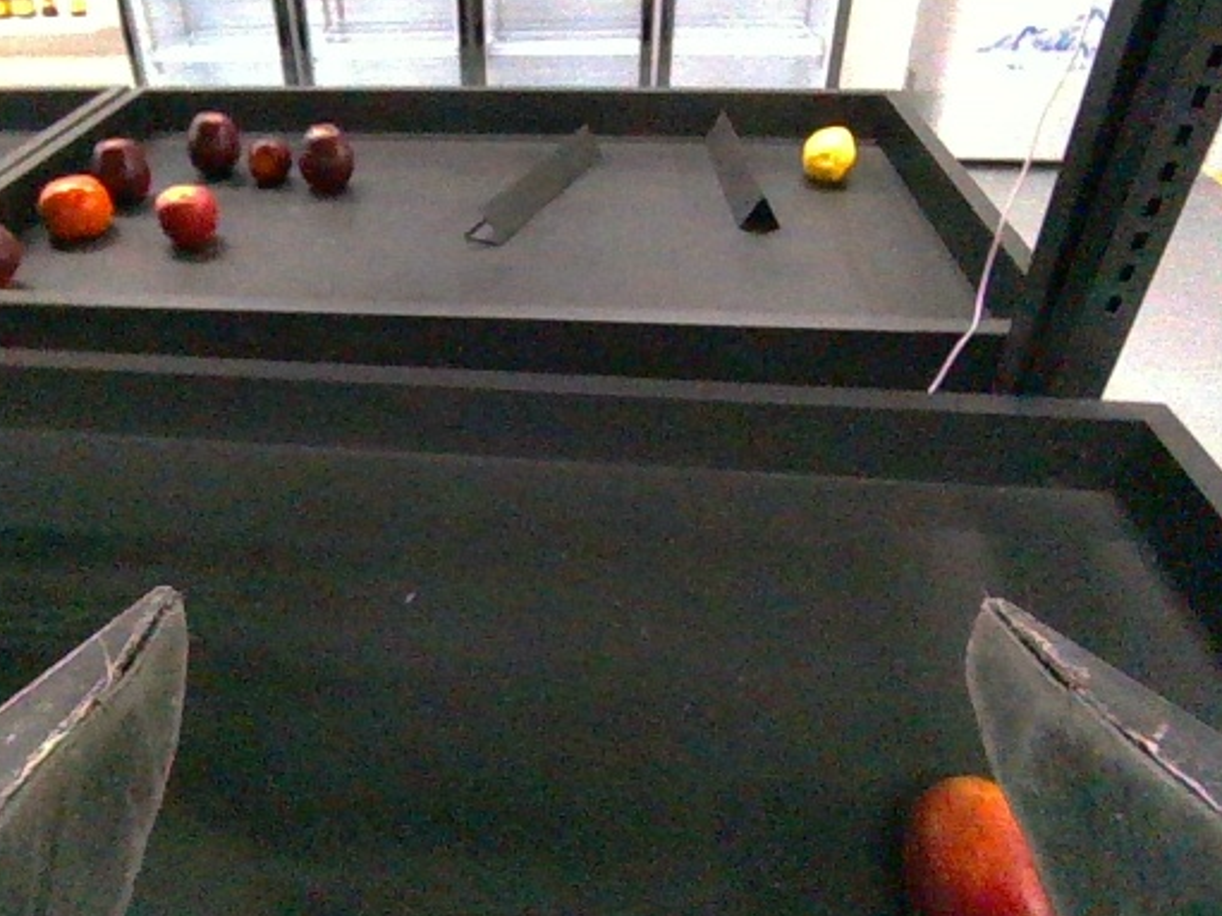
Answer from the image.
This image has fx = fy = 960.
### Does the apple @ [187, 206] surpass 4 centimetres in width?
yes

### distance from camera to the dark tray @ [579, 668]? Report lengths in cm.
The camera is 62.1 centimetres from the dark tray @ [579, 668].

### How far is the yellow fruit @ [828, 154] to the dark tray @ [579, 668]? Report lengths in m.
Roughly 0.937 metres in a straight line.

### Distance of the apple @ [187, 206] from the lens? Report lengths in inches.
About 45.5 inches.

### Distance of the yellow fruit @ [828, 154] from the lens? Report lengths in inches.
Roughly 50.8 inches from the viewpoint.

